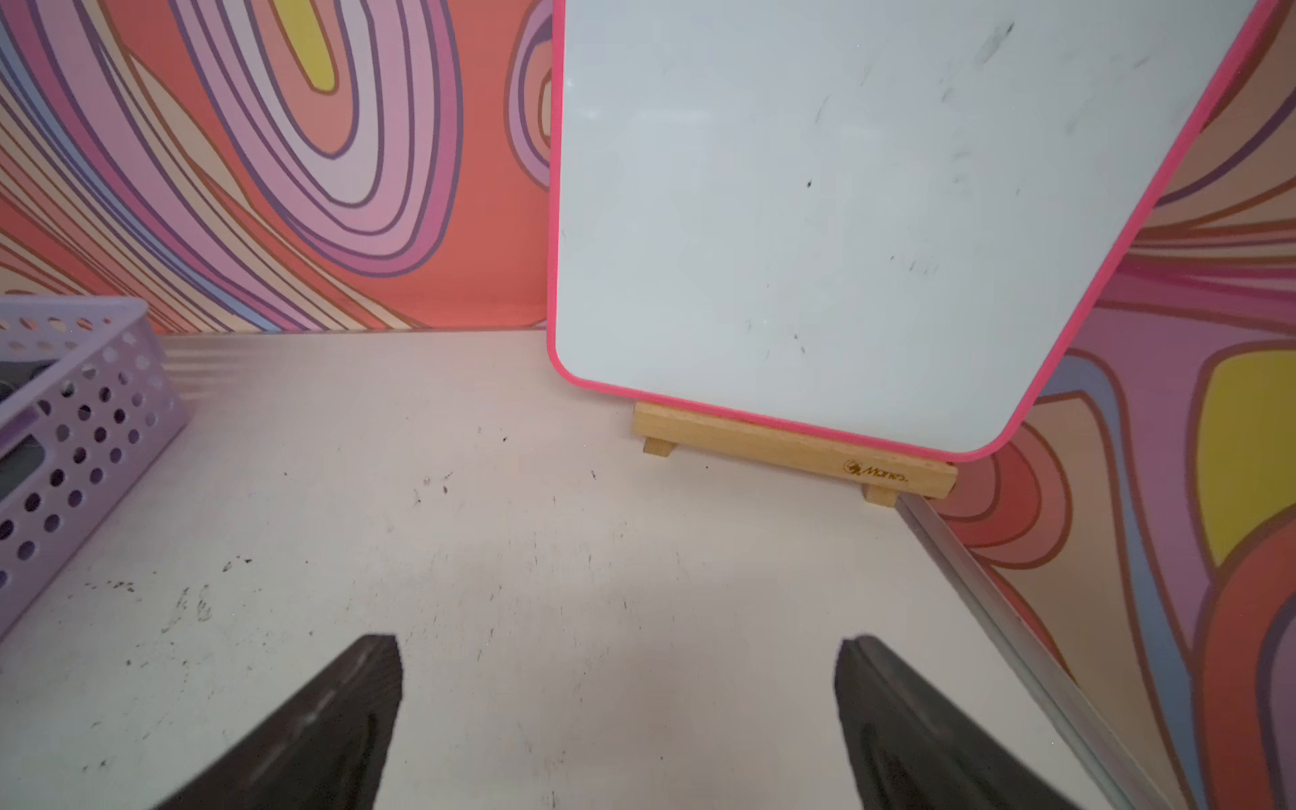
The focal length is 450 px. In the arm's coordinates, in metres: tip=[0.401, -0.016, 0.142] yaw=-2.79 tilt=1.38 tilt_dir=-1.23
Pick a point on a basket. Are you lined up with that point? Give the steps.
Basket: pixel (96, 414)
Spot straight below the gripper: below the image
Offset right in the image ≈ -0.285 m
Offset up in the image ≈ 0.142 m
Image right, in the arm's axes = (cos(yaw), sin(yaw)) = (cos(-2.79), sin(-2.79)) = (-0.939, -0.344)
Image up, in the arm's axes = (-sin(yaw), cos(yaw)) = (0.344, -0.939)
Move = offset right × image right + offset up × image up = -0.285 × (-0.939, -0.344) + 0.142 × (0.344, -0.939) = (0.316, -0.035) m
Goal = tip + move = (0.401, -0.016) + (0.316, -0.035) = (0.717, -0.051) m
Distance to move = √(0.316² + (-0.035)²) = 0.318 m
Lined up (within 0.02 m)? 0.318 ≥ 0.02, so no
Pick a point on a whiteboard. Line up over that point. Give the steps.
Whiteboard: pixel (857, 190)
Spot straight below the gripper: below the image
Offset right in the image ≈ 0.104 m
Offset up in the image ≈ 0.194 m
Image right, in the arm's axes = (cos(yaw), sin(yaw)) = (cos(-2.79), sin(-2.79)) = (-0.939, -0.344)
Image up, in the arm's axes = (-sin(yaw), cos(yaw)) = (0.344, -0.939)
Move = offset right × image right + offset up × image up = 0.104 × (-0.939, -0.344) + 0.194 × (0.344, -0.939) = (-0.031, -0.218) m
Goal = tip + move = (0.401, -0.016) + (-0.031, -0.218) = (0.370, -0.234) m
Distance to move = √((-0.031)² + (-0.218)²) = 0.220 m
Lined up already (within 0.02 m)? 0.220 ≥ 0.02, so no
